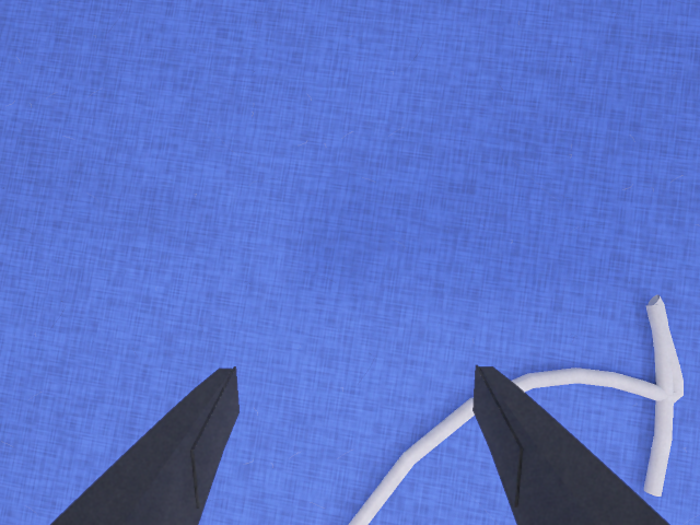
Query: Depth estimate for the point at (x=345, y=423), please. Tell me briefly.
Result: Estimated at 0.223 meters.
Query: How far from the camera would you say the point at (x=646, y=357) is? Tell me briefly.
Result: 0.216 meters, roughly.
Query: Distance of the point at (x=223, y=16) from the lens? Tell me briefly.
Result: I'd say 0.242 meters.
